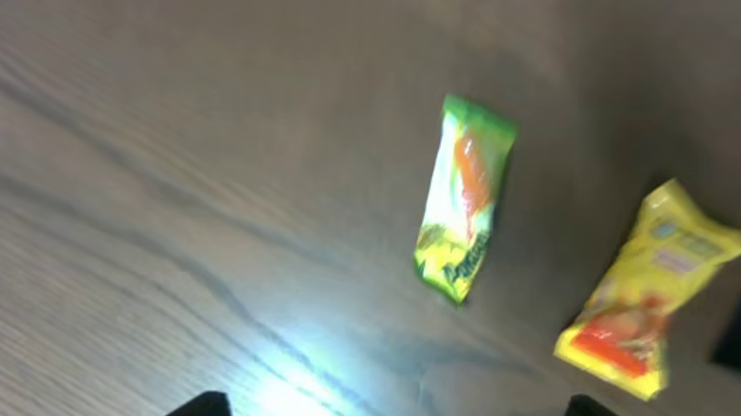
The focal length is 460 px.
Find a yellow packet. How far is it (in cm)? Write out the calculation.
Position in the image: (677, 248)
Endpoints: (601, 376), (703, 215)
Apparent size = sqrt((703 - 601)^2 + (376 - 215)^2) = 191 px
Real size ≈ 11.6 cm
Distance from the camera = focal length * real size / apparent size = 460 * 11.6 / 191 = 27.9 cm
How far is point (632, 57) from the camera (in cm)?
31.2
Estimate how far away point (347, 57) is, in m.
0.326
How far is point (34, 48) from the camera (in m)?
0.343
